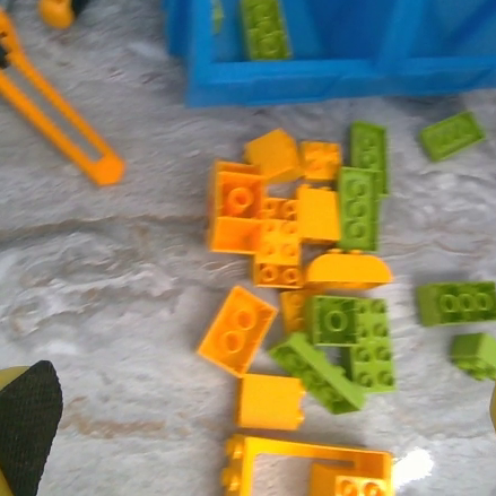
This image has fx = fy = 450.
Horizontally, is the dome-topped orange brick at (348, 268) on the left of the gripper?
no
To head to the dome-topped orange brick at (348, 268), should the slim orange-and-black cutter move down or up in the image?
down
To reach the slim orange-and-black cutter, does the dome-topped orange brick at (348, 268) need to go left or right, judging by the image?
left
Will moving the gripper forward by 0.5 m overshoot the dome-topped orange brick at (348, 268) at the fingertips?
yes
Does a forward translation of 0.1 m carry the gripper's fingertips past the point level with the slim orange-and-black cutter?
no
